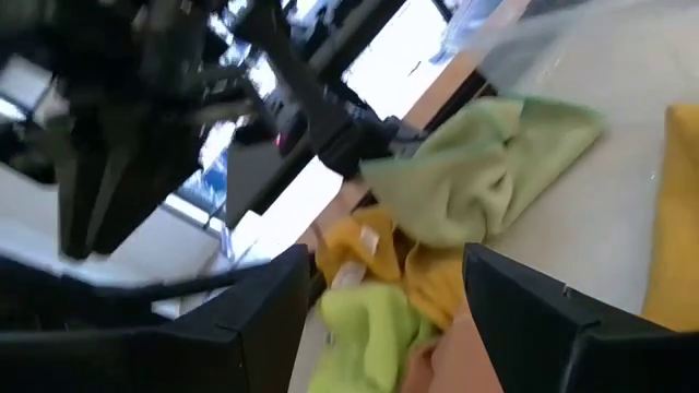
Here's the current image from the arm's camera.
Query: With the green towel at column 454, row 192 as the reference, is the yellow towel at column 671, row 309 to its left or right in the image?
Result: right
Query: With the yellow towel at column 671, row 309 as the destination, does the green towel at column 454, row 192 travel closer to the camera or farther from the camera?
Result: closer
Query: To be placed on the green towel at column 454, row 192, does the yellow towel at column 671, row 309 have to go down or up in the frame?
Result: up
